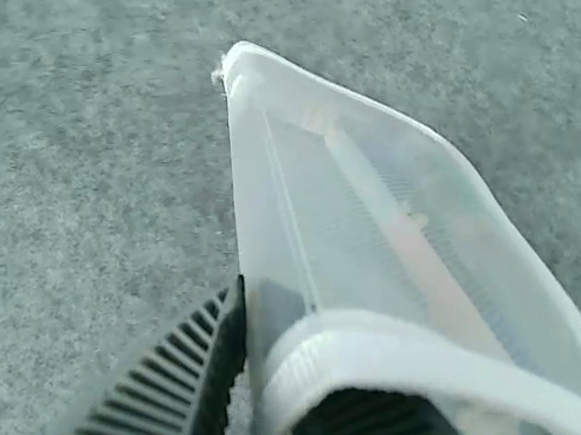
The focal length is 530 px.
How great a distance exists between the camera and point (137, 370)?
0.312 feet

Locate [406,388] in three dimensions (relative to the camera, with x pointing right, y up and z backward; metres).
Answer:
(0.020, -0.029, -0.090)

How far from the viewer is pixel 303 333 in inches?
4.08

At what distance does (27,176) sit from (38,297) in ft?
0.198

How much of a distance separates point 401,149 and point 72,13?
18.4 centimetres

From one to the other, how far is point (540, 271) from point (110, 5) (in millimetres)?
268

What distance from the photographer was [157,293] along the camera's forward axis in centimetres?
27.3

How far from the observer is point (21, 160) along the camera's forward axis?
0.895ft

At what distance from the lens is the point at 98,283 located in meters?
0.271

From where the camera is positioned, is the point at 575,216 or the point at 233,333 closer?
the point at 233,333

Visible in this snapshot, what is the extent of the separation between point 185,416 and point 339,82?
0.236 m

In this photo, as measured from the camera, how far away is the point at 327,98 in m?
0.281

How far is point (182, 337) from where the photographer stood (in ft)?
0.347

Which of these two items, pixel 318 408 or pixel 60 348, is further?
pixel 60 348

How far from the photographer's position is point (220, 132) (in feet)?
0.930

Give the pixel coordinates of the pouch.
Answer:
(363, 210)

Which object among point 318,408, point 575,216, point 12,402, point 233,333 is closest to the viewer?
point 318,408

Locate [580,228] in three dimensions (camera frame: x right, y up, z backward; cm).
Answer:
(16.6, -0.6, -30.2)
